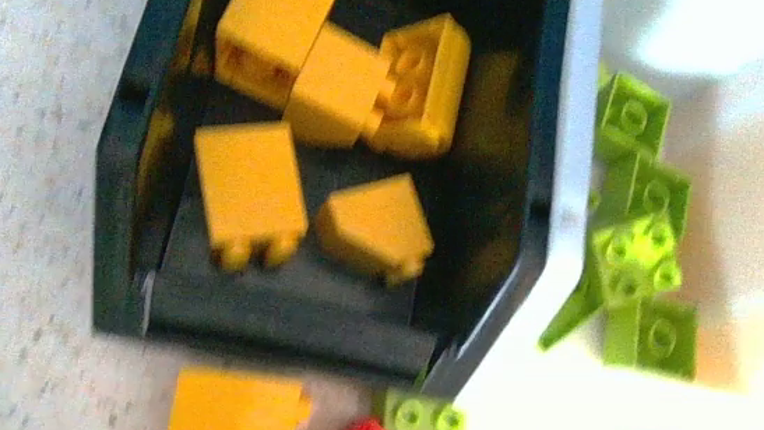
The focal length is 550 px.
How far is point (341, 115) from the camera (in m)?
0.195
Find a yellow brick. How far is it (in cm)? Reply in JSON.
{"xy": [252, 193], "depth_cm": 17.9}
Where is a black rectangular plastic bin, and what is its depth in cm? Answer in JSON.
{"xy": [314, 314], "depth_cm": 16.8}
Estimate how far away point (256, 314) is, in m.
0.165
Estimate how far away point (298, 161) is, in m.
0.218
